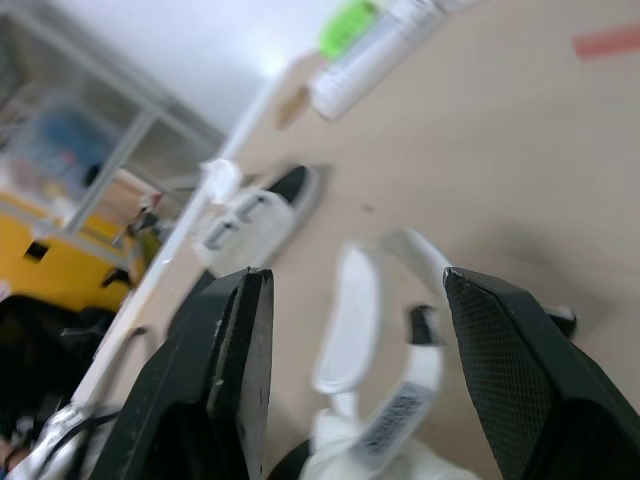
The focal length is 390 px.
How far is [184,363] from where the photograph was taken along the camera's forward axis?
0.061m

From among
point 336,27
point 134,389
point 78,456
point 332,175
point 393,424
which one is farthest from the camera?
point 336,27

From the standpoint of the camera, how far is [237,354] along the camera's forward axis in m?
0.064

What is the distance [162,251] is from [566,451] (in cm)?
76.6

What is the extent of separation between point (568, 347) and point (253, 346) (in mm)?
53

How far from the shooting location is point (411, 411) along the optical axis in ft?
0.395

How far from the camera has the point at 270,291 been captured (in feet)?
0.299

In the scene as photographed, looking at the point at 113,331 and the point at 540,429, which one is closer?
the point at 540,429

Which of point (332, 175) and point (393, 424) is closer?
point (393, 424)

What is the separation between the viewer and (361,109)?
427mm

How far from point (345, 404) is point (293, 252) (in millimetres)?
215

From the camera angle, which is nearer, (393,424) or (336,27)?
(393,424)

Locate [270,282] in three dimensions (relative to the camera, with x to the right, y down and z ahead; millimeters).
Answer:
(-12, 10, 92)

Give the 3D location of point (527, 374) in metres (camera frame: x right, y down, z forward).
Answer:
(0.034, 0.022, 0.064)

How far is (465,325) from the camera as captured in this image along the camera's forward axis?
92mm

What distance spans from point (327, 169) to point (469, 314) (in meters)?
0.332

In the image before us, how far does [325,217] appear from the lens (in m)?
0.358

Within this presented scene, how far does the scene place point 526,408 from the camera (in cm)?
6.5

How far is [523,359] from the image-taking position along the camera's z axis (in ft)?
0.212

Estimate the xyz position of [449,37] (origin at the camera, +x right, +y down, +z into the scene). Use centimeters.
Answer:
(12.2, -19.5, 37.0)

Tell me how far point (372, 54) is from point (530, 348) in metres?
0.459

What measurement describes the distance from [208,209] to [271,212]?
0.990 feet

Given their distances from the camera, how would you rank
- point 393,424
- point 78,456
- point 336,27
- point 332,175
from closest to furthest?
point 393,424 < point 78,456 < point 332,175 < point 336,27
